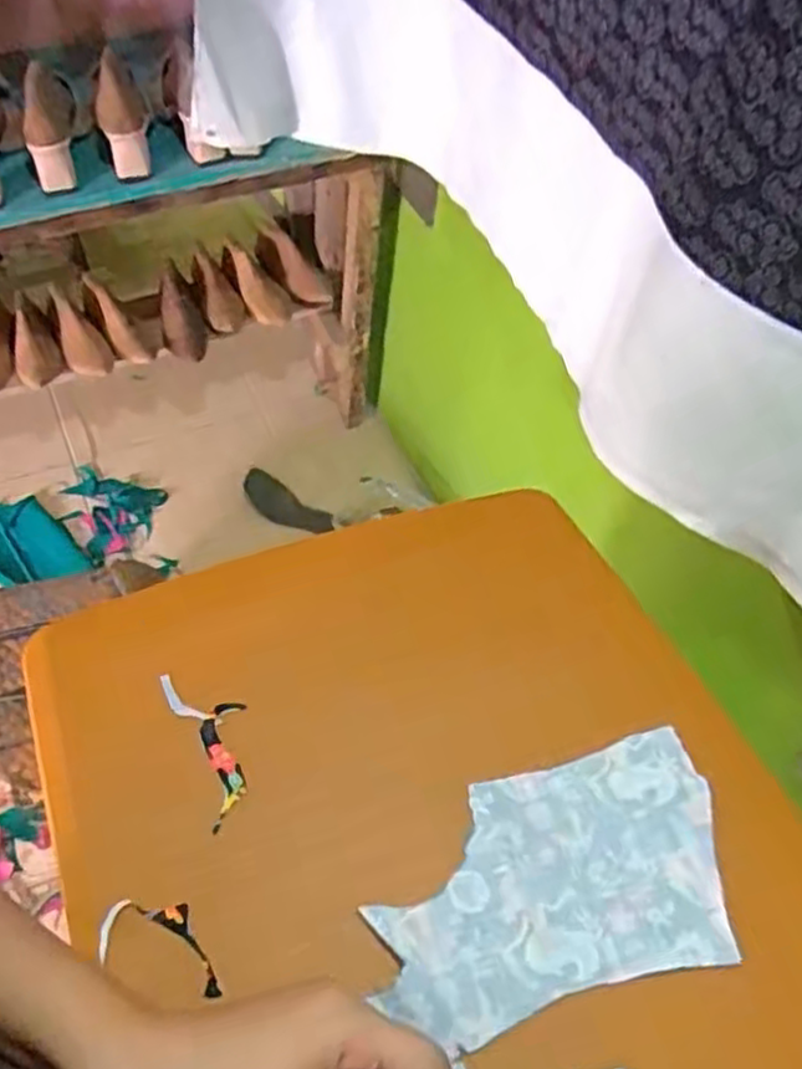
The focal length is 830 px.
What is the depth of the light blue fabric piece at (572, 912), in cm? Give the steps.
Opposite edges: (361, 917), (711, 798)
Physical size: about 24.5 cm
Size in the image = sqrt((711 - 361)^2 + (917 - 798)^2) = 370 px
Distance from the camera = focal length * physical size / size in the image = 830 * 24.5 / 370 = 55.0 cm
